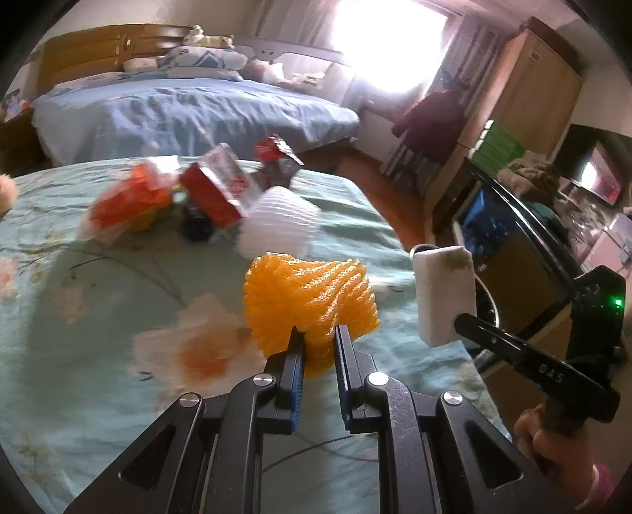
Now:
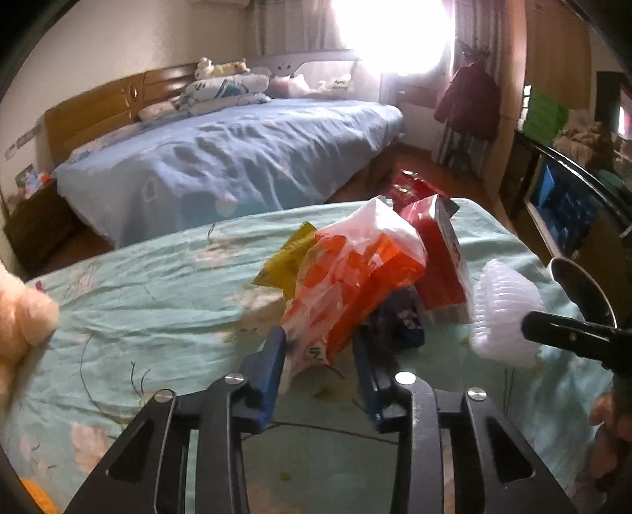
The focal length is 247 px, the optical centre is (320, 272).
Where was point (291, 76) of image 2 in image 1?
[270, 62]
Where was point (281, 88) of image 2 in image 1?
[257, 71]
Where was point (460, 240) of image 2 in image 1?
[304, 196]
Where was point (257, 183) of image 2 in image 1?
[180, 139]
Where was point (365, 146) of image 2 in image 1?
[300, 135]
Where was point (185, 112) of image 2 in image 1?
[163, 72]
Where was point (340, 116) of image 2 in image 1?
[284, 104]
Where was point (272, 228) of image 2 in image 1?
hidden
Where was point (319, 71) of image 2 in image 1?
[300, 64]
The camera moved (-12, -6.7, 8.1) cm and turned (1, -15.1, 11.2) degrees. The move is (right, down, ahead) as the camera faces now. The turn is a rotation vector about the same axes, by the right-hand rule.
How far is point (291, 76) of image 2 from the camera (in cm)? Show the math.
Same point in image 1: (270, 62)
Lens distortion: too large to triangulate
Estimated depth: about 161.7 cm
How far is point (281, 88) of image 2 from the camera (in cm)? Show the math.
Same point in image 1: (257, 71)
Lens distortion: too large to triangulate
Estimated depth: about 168.1 cm
